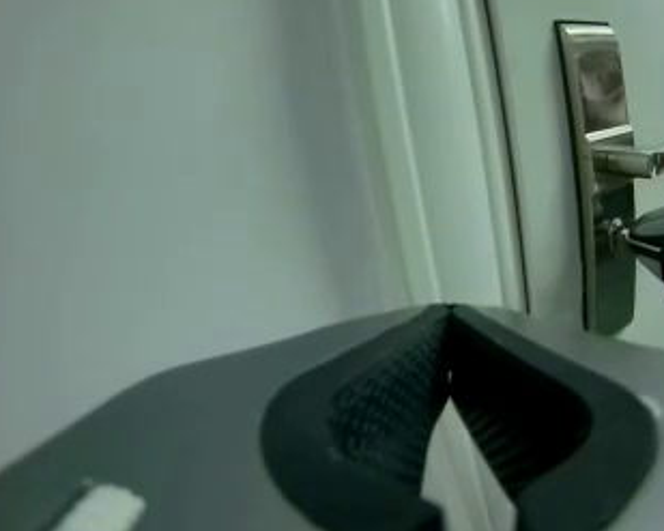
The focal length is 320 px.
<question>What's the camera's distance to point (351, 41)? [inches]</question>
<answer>The depth is 6.5 inches.</answer>
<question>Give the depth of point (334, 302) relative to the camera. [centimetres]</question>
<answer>It's roughly 23.3 centimetres from the lens.</answer>
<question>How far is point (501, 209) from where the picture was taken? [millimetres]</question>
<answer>I'd estimate 216 millimetres.</answer>
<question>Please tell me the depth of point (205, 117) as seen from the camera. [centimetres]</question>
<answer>About 18.7 centimetres from the camera.</answer>
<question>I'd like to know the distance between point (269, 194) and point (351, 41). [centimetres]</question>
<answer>roughly 10.5 centimetres</answer>
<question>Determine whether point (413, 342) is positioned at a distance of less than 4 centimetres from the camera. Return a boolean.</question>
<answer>False</answer>
